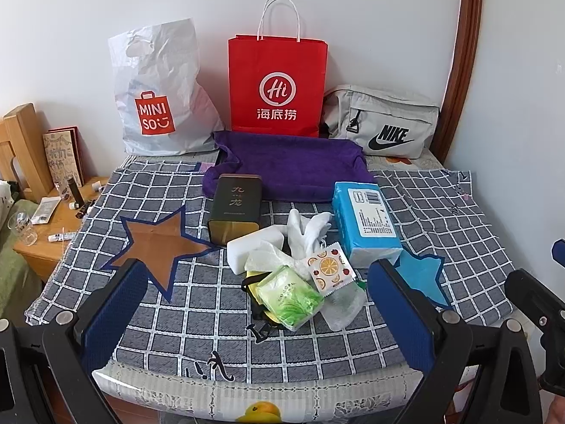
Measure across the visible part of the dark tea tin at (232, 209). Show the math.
Actual size ≈ 7.6 cm
Endpoints: (211, 208), (260, 211)
Apparent size = √((260 − 211)² + (211 − 208)²) = 49 px
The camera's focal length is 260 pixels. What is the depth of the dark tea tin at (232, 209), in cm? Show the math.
Depth = focal length × actual size / apparent size = 260 × 7.6 / 49 = 40.3 cm
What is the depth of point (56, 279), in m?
0.316
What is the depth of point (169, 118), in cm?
53.9
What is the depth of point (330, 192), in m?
0.496
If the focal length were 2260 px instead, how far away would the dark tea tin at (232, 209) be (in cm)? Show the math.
Depth = focal length × actual size / apparent size = 2260 × 7.6 / 49 = 350.5 cm
